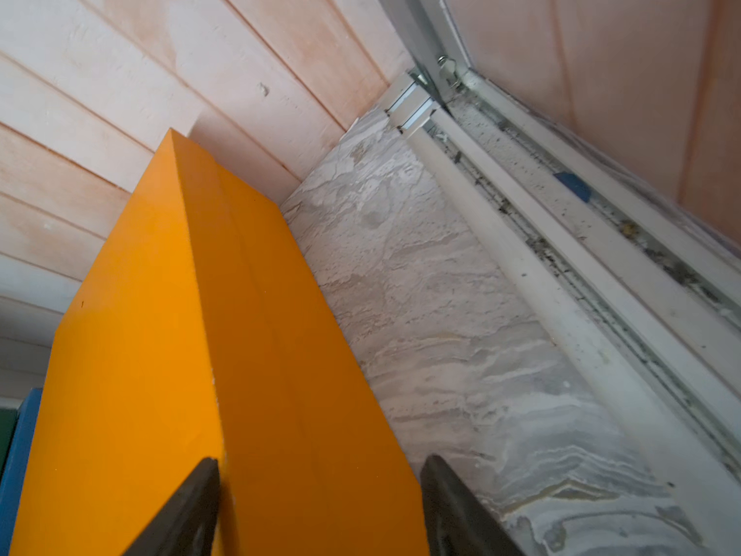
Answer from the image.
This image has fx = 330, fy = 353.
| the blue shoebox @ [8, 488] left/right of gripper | left |
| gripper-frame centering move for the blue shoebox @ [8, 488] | left 11.6 in and down 8.0 in |
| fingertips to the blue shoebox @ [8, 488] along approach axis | 5.1 in |
